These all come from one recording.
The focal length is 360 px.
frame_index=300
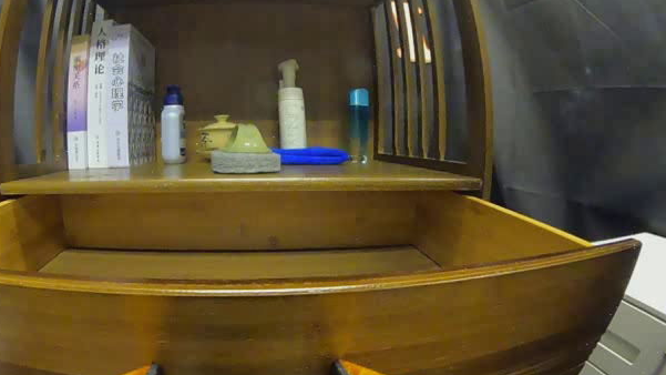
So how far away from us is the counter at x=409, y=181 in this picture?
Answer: 36.4 cm
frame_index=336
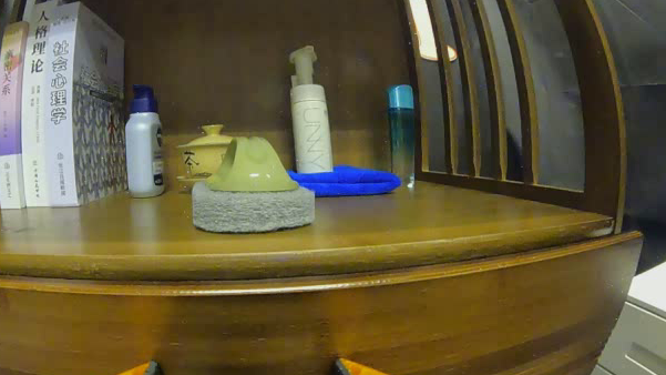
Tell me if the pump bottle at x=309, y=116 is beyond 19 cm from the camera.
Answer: yep
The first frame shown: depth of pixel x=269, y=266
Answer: 39.7 cm
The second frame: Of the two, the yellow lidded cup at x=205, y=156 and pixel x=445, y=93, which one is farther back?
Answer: pixel x=445, y=93
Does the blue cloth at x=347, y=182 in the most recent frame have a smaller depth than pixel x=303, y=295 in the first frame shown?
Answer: nope
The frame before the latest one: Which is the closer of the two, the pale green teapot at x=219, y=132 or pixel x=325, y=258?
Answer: pixel x=325, y=258
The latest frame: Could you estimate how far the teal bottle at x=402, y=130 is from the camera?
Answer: 44.2 cm
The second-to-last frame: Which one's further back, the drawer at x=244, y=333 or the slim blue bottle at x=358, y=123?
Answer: the slim blue bottle
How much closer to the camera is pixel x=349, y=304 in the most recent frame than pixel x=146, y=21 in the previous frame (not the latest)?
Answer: 42.9 cm
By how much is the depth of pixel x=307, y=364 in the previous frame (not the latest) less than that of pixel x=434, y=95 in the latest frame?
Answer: 34.6 cm
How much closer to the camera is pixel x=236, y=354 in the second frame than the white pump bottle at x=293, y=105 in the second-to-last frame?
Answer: 45.0 cm
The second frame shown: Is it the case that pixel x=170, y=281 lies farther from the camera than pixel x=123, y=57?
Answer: nope
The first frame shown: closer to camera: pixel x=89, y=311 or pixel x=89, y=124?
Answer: pixel x=89, y=311
